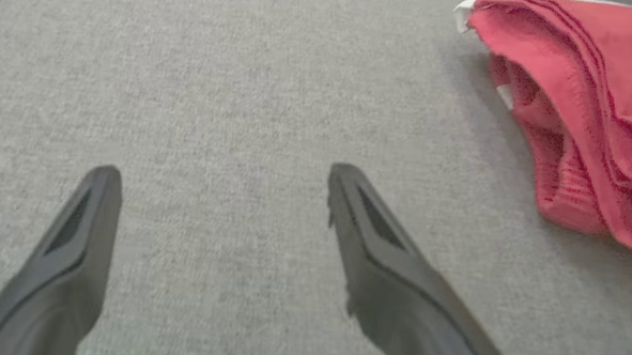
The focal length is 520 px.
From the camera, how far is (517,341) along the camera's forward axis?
0.170 m

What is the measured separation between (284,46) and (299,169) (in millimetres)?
82

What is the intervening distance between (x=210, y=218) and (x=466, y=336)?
0.107 m

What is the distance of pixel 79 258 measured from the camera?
7.6 cm

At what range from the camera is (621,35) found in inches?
8.77

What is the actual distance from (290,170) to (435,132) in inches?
2.77

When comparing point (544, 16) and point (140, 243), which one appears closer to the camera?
point (140, 243)

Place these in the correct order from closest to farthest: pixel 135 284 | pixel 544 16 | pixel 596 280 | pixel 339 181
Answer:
pixel 339 181 → pixel 135 284 → pixel 596 280 → pixel 544 16

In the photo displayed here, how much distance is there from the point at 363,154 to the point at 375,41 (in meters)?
0.091

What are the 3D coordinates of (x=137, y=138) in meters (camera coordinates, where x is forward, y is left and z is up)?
(0.181, 0.064, 0.014)

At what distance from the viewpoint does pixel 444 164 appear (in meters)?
0.214

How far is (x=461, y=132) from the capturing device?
23.0 cm

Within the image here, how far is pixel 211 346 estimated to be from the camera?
0.463 feet

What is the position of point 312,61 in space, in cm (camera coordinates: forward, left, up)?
(24.3, 0.2, 5.4)

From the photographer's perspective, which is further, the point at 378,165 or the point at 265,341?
the point at 378,165

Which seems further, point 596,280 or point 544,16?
point 544,16

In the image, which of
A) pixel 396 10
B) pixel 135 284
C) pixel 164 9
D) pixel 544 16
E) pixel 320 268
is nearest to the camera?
pixel 135 284

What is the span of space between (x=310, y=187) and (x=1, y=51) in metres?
0.139

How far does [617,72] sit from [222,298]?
161 millimetres

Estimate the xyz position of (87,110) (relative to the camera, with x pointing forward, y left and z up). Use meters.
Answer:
(0.184, 0.085, 0.025)

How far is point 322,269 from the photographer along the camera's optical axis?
0.544 feet

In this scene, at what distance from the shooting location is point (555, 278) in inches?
7.48

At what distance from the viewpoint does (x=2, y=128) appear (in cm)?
16.7
